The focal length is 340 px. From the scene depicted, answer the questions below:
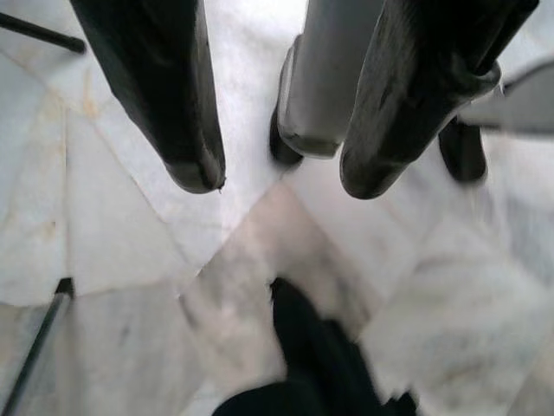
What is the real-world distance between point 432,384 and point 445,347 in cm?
8.0

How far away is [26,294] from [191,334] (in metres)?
0.299

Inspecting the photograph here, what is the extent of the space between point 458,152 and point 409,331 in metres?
0.352

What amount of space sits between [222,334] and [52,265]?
327mm

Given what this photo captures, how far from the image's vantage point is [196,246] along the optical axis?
625 mm

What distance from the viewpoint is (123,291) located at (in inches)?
24.38

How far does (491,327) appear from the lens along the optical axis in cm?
68.8

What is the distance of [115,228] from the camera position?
0.615 m

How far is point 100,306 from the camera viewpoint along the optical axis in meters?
0.617

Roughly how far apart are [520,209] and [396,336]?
346 mm

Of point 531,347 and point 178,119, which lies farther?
point 531,347

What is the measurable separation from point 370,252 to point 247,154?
0.957ft

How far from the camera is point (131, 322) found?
62.2cm

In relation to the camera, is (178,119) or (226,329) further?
(226,329)

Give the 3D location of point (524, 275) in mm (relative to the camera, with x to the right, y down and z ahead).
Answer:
(487, 127, 685)

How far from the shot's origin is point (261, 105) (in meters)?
0.616

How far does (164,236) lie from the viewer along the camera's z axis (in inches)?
24.42

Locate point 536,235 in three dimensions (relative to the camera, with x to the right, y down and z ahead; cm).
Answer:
(50.7, 4.7, 68.0)

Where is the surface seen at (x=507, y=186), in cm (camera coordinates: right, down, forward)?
(44.2, -4.7, 66.7)

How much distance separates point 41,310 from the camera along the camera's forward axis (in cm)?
60.9
